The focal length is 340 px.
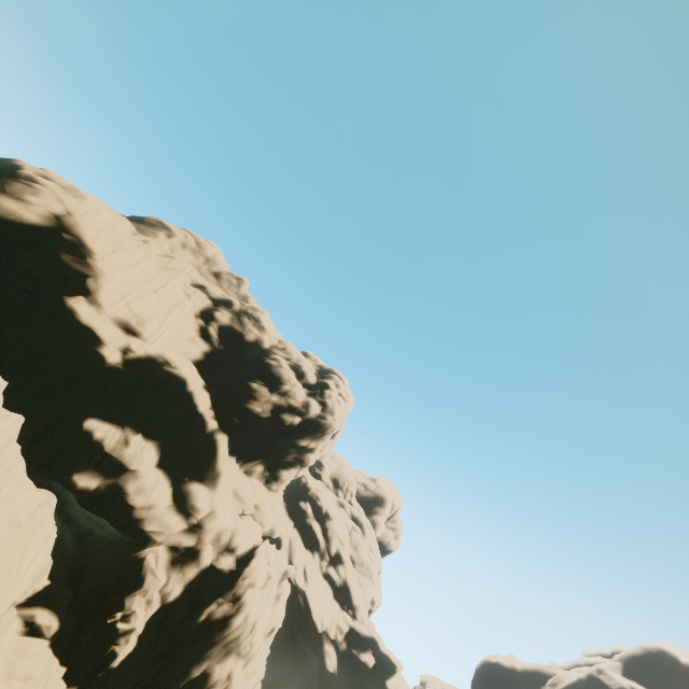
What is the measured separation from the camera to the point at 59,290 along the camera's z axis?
2370cm

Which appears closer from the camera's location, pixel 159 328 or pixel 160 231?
pixel 159 328

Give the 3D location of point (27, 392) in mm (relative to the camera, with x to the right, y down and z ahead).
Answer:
(-19873, 3003, 21594)

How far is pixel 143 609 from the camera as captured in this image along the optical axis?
19.7 meters

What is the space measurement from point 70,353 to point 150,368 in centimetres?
507

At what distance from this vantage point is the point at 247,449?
31172 mm

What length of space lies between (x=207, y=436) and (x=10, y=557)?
542 inches

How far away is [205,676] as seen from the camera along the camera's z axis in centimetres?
2262

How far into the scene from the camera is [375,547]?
56656 millimetres

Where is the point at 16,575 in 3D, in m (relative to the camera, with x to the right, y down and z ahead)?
(-14.15, 9.97, 14.88)

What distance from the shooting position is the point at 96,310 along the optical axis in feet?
80.6

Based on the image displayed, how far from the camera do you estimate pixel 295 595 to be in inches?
1574

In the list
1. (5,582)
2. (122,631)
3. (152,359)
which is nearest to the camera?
(5,582)

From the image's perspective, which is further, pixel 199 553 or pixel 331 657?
pixel 331 657

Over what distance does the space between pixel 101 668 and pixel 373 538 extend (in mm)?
46037

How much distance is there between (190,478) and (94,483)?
6.08 meters

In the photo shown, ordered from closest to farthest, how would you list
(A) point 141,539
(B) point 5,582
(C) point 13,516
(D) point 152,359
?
(B) point 5,582 < (C) point 13,516 < (A) point 141,539 < (D) point 152,359

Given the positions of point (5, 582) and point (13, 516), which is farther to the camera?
point (13, 516)

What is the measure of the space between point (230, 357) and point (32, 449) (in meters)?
18.0

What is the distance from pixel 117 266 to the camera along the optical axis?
26031mm

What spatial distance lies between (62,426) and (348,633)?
129 feet

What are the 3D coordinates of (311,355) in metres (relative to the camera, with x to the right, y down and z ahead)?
(-4.53, 1.56, 47.53)

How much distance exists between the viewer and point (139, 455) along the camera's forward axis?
23.6 m
